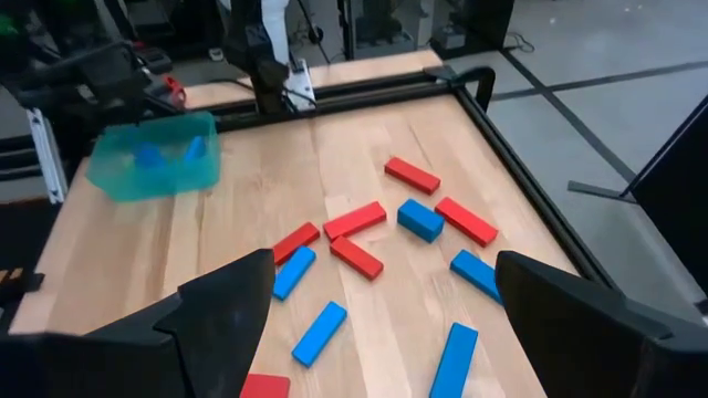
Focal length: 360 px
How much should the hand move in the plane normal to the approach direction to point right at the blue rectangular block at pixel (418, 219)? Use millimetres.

To center the blue rectangular block at pixel (418, 219) on the tool axis, the gripper moves 75 millimetres to the right and 141 millimetres down.

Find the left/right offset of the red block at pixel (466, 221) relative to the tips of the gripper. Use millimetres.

The side offset from the fingertips to the red block at pixel (466, 221) works out to 144 millimetres to the right.

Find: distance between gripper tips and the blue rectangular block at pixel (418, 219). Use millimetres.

Measured at the fingertips, my distance to the blue rectangular block at pixel (418, 219) is 391 millimetres.

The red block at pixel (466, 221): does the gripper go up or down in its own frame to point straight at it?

In the gripper's frame, pointing straight at the red block at pixel (466, 221) requires the gripper to move down.

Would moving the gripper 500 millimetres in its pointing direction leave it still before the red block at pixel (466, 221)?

No

